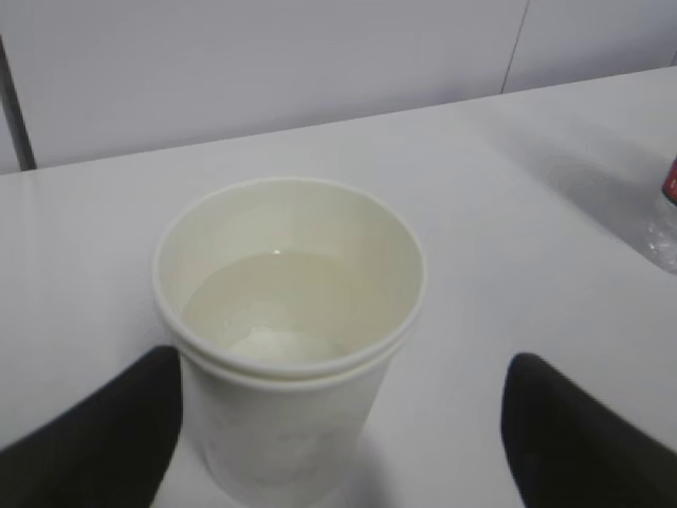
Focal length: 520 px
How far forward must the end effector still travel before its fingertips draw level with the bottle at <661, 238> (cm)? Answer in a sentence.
Only counting the approach direction, the bottle at <661, 238> is forward of the fingertip plane by 21 cm.
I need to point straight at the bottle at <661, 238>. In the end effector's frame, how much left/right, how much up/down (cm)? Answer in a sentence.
To line the gripper up with the bottle at <661, 238> in its own frame, it should move 20 cm to the right and 5 cm down.
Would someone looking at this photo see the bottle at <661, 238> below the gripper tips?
No.
